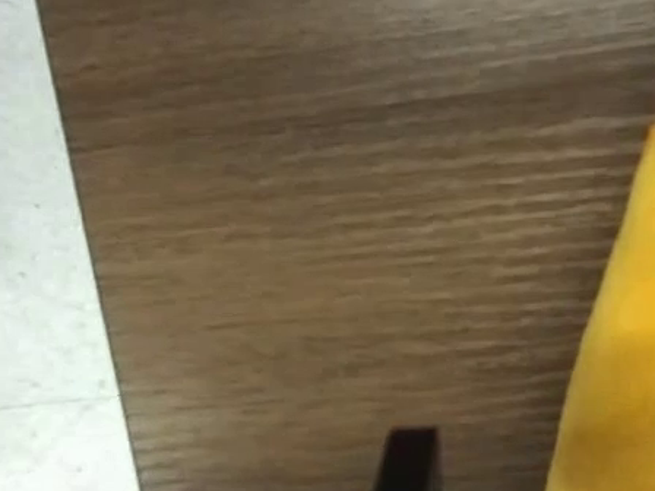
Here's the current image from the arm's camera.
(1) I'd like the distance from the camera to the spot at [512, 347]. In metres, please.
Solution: 0.193m
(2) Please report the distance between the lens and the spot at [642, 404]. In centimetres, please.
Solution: 13.5cm
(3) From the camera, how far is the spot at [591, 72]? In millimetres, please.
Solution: 182mm
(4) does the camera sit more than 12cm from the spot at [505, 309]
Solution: yes
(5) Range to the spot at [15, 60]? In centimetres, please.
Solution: 103.6cm
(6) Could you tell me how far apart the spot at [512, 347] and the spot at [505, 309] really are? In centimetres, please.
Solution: 0.7cm
